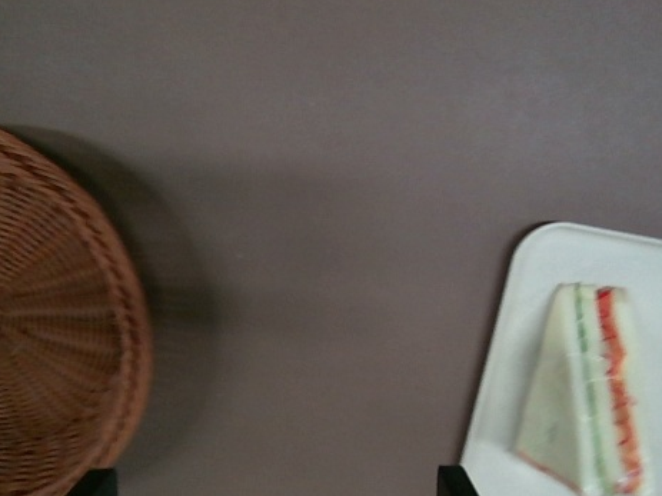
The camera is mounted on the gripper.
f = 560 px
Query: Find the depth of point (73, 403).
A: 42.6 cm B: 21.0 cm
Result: A: 42.6 cm
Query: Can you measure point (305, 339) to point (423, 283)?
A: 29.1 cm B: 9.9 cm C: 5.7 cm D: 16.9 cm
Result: B: 9.9 cm
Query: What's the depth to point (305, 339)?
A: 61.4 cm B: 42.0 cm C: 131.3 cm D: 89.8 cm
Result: B: 42.0 cm
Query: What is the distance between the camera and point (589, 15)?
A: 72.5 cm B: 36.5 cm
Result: B: 36.5 cm
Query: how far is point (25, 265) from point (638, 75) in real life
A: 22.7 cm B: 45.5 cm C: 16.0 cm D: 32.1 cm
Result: B: 45.5 cm
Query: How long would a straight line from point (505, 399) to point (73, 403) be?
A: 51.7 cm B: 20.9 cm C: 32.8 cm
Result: C: 32.8 cm
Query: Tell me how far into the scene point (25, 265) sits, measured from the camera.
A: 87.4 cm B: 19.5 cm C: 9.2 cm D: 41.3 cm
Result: D: 41.3 cm
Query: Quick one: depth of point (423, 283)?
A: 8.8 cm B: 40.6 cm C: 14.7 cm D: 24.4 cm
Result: B: 40.6 cm
